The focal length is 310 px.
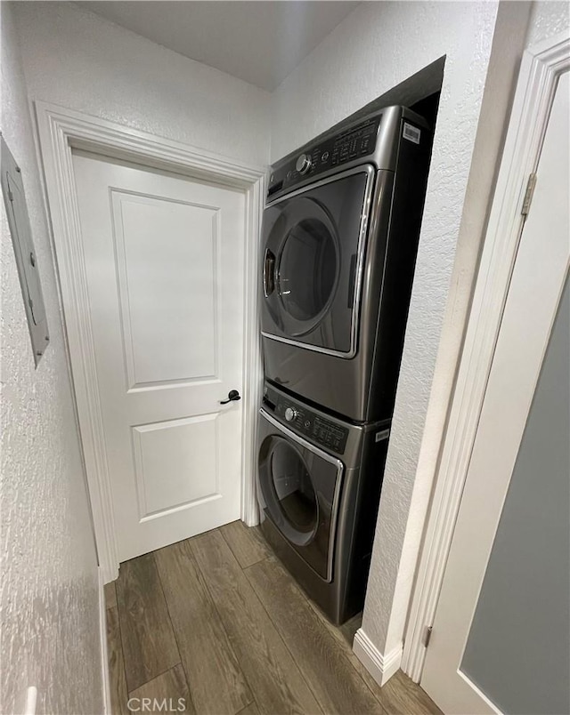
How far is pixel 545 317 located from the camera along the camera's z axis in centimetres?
77

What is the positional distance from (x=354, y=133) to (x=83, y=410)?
1.47m

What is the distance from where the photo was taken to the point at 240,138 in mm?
1441

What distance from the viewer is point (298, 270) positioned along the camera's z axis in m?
1.26

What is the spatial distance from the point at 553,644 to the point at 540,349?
78cm

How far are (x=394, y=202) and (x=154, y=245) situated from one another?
1035mm

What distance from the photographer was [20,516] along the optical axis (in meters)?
0.40

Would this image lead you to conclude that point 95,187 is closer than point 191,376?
Yes

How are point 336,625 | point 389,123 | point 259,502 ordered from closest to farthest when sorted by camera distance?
point 389,123 → point 336,625 → point 259,502

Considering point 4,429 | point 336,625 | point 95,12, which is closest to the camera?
point 4,429

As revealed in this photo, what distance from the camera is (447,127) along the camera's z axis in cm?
81

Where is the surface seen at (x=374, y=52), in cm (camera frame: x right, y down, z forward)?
(29, -100, 101)

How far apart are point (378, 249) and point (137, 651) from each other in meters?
1.77

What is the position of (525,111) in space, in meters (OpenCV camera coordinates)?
(0.59, -0.60, 0.75)

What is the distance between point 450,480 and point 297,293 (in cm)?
87

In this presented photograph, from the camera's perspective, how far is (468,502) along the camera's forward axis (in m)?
0.96

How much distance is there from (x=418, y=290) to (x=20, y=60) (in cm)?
144

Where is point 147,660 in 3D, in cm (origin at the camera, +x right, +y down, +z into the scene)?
(-54, 119, 120)

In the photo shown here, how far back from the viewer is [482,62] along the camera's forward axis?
0.73 metres

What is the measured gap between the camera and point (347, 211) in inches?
39.4

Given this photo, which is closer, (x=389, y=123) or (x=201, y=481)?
(x=389, y=123)

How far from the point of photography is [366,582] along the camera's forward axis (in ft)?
4.49

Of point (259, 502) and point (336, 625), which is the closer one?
point (336, 625)
